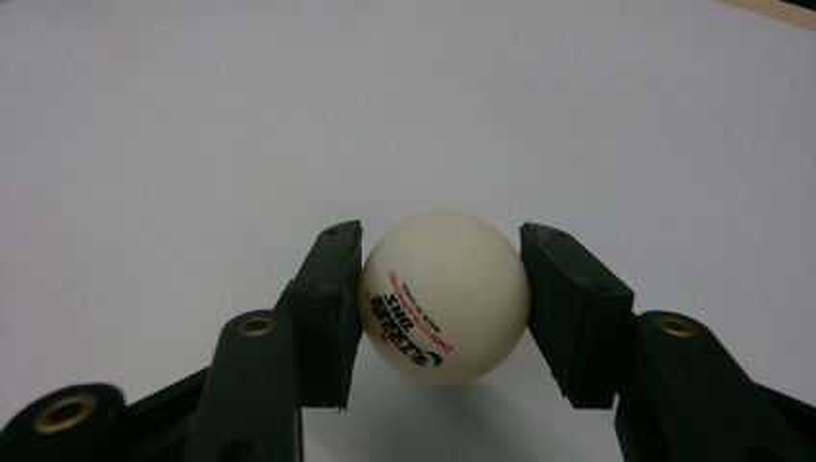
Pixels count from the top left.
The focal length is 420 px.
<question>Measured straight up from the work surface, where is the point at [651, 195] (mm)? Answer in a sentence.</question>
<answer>Measured up from the work surface, the point at [651, 195] is at 0 mm.</answer>
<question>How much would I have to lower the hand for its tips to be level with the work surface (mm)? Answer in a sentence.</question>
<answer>To bring its tips level with the work surface, the hand must descend 38 mm.</answer>
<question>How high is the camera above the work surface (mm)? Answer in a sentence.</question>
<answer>The lens's height over the work surface is 135 mm.</answer>
